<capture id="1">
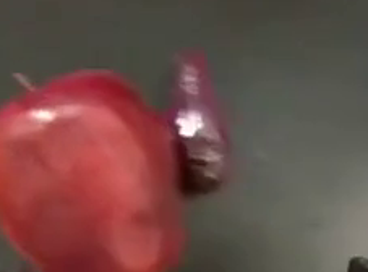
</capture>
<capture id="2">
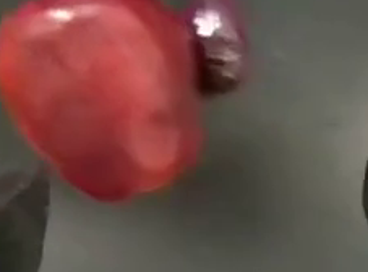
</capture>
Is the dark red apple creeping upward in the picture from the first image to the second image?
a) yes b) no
a
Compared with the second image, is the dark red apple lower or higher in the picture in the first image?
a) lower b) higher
a
